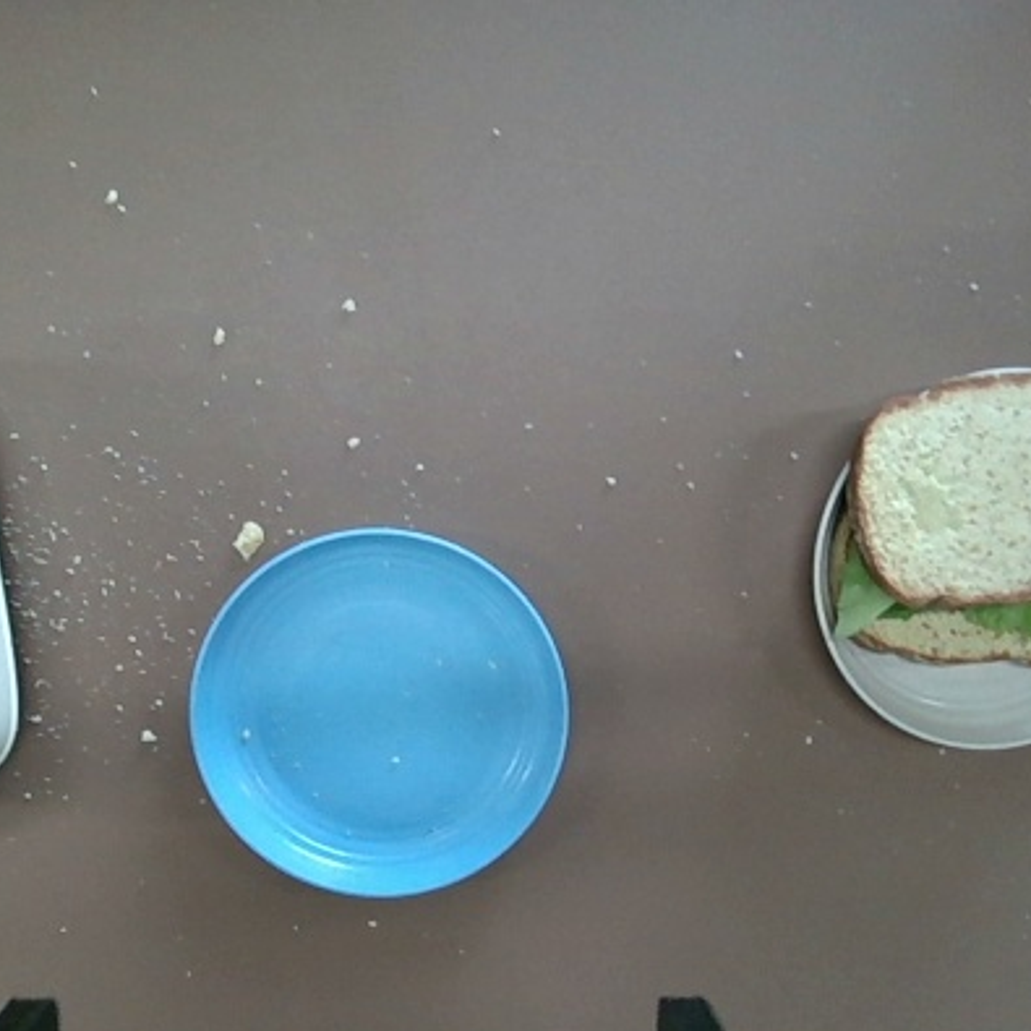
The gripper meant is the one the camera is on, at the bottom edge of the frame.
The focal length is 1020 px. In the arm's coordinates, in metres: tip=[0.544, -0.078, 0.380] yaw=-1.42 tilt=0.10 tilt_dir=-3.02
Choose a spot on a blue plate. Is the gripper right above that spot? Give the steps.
Blue plate: at (377, 711)
Where the gripper would land: (408, 620)
Error right in the image ≈ -0.018 m
Error up in the image ≈ -0.049 m
Image right, in the arm's axes = (cos(yaw), sin(yaw)) = (cos(-1.42), sin(-1.42)) = (0.150, -0.989)
Image up, in the arm's axes = (-sin(yaw), cos(yaw)) = (0.989, 0.150)
Move = error right · image right + error up · image up = -0.018 · (0.150, -0.989) + (-0.049) · (0.989, 0.150) = (-0.051, 0.010) m
New position = tip + move = (0.544, -0.078) + (-0.051, 0.010) = (0.493, -0.068) m
Length of the move = √((-0.051)² + 0.010²) = 0.052 m
Lined up (within 0.02 m)? 0.052 ≥ 0.02, so no
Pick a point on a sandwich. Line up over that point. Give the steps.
Sandwich: at (1016, 486)
Where the gripper would land: (408, 620)
Error right in the image ≈ 0.291 m
Error up in the image ≈ 0.068 m
Image right, in the arm's axes = (cos(yaw), sin(yaw)) = (cos(-1.42), sin(-1.42)) = (0.150, -0.989)
Image up, in the arm's axes = (-sin(yaw), cos(yaw)) = (0.989, 0.150)
Move = error right · image right + error up · image up = 0.291 · (0.150, -0.989) + 0.068 · (0.989, 0.150) = (0.111, -0.278) m
New position = tip + move = (0.544, -0.078) + (0.111, -0.278) = (0.655, -0.356) m
Length of the move = √(0.111² + (-0.278)²) = 0.299 m
Lined up before moving (within 0.02 m)? 0.299 ≥ 0.02, so no
